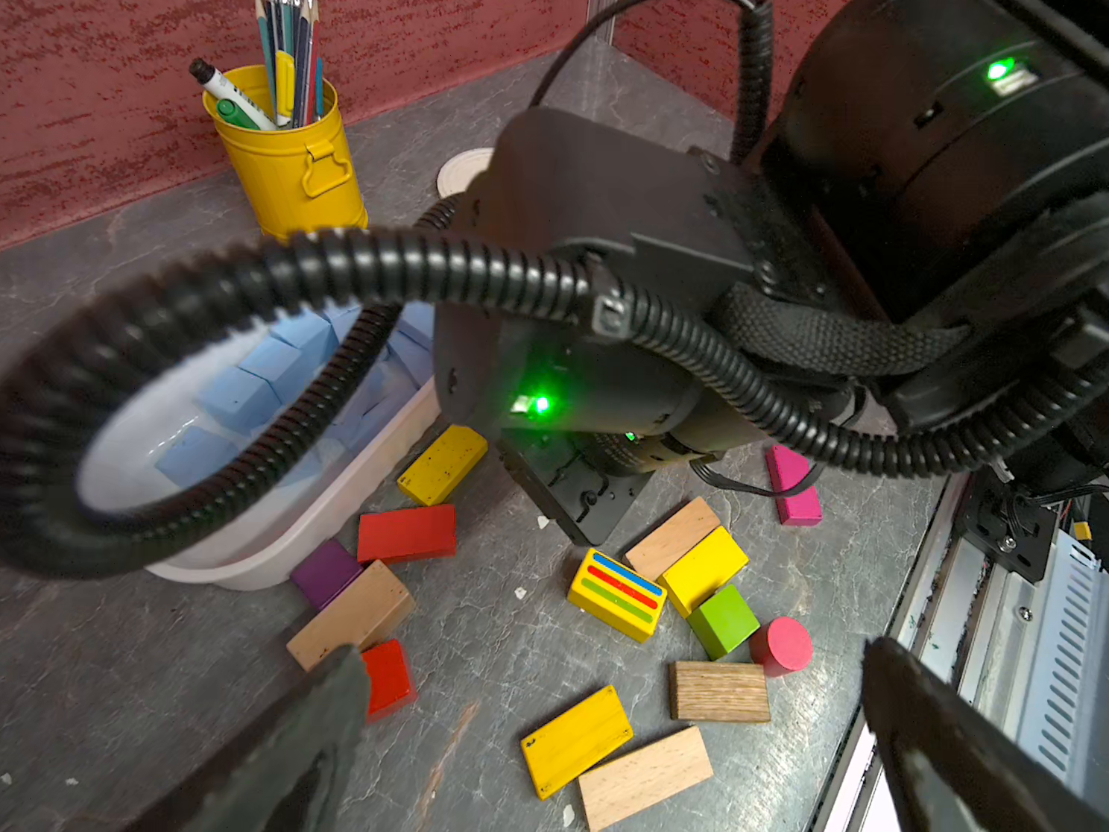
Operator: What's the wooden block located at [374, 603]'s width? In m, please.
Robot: 0.033 metres
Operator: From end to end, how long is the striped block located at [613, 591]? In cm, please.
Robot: 5.7 centimetres
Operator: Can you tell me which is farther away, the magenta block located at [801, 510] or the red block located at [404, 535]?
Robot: the magenta block
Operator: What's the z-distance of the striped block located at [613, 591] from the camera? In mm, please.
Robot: 319 millimetres
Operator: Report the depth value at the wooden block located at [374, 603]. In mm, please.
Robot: 292 millimetres
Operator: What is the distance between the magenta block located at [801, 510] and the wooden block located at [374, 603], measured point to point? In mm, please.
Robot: 302 millimetres
